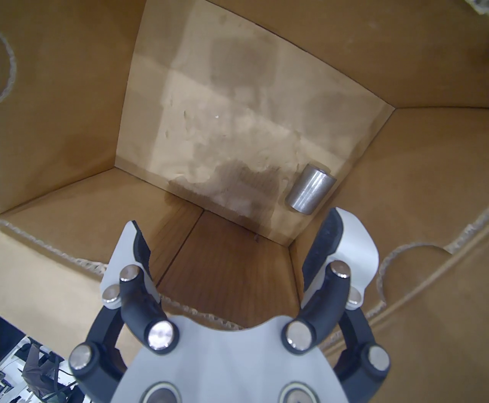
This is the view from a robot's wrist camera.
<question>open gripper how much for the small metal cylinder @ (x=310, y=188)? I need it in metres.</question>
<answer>0.040</answer>
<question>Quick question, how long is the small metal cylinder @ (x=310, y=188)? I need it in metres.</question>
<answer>0.063</answer>
